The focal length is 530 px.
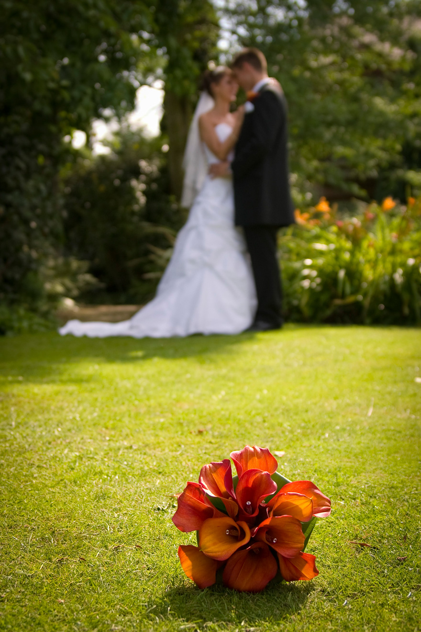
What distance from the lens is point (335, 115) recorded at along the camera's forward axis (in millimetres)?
9086

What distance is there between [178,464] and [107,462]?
24 centimetres

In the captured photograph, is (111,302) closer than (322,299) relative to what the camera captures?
No

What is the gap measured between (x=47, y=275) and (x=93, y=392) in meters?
4.51

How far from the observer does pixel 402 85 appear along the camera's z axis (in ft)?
37.1

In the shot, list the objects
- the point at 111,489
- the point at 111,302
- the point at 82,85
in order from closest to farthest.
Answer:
the point at 111,489 < the point at 82,85 < the point at 111,302

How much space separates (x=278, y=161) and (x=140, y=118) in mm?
7764

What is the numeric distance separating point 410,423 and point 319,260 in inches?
160

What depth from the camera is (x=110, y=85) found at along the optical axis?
503 cm

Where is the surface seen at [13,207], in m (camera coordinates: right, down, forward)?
(-2.22, -1.22, 5.93)

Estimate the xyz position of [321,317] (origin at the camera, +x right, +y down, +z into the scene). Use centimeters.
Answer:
(123, 2, 583)

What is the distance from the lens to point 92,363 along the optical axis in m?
3.48

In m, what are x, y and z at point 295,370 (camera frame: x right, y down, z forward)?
(0.51, 0.33, 3.17)

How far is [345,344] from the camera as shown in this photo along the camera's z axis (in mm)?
4086

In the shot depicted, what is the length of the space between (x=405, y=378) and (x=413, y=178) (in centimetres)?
1135

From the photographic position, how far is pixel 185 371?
3170 millimetres

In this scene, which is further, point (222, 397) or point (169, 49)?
point (169, 49)

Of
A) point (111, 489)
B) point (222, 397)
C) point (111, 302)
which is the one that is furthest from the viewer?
point (111, 302)

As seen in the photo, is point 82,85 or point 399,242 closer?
point 82,85

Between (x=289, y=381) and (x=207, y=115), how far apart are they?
363 cm

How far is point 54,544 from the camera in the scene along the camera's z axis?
49.2 inches

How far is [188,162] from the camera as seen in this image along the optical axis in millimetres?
5852

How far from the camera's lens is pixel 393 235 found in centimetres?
605
